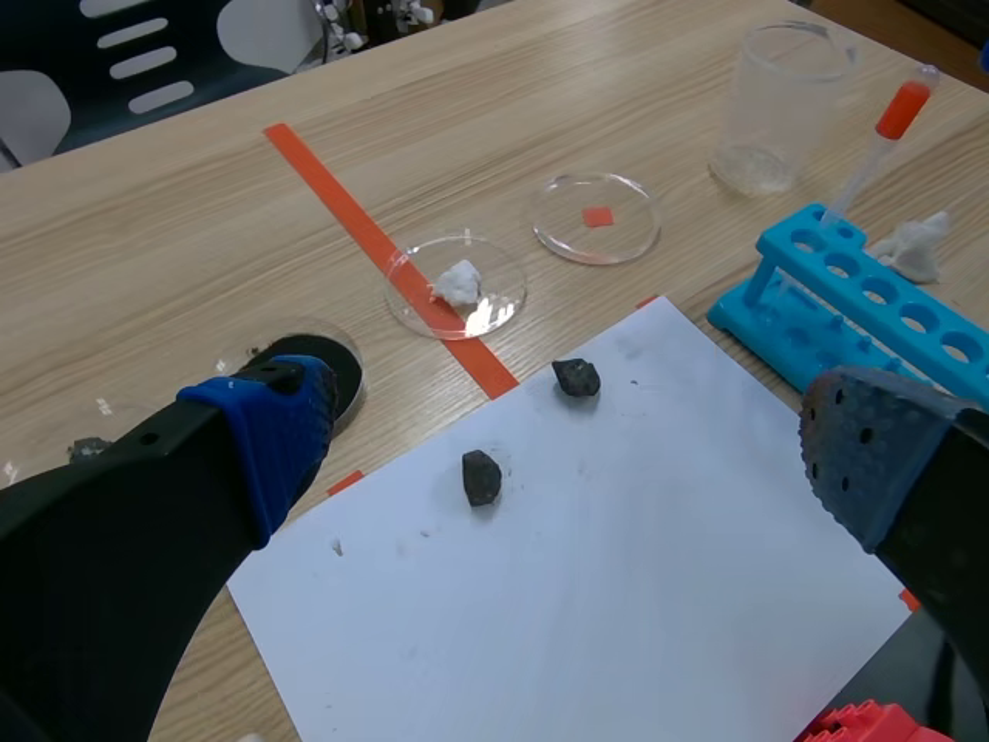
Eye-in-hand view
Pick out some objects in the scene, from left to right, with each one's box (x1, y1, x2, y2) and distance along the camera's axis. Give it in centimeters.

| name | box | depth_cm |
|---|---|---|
| clear petri dish | [0, 397, 153, 488] | 32.9 |
| dark green chair | [0, 0, 284, 153] | 83.6 |
| black rock | [66, 437, 113, 464] | 29.5 |
| clear petri dish | [204, 317, 366, 437] | 36.5 |
| white paper sheet | [230, 300, 907, 742] | 29.5 |
| clear petri dish | [385, 230, 527, 340] | 39.8 |
| white cotton ball | [431, 260, 481, 308] | 37.8 |
| black rock | [462, 450, 502, 507] | 29.9 |
| clear petri dish | [532, 173, 661, 266] | 43.8 |
| black rock | [552, 359, 601, 397] | 33.6 |
| blue test tube rack | [708, 204, 989, 410] | 37.4 |
| clear plastic beaker | [709, 22, 856, 195] | 38.2 |
| white cotton ball | [867, 212, 950, 283] | 38.7 |
| red plastic part | [876, 80, 932, 141] | 24.3 |

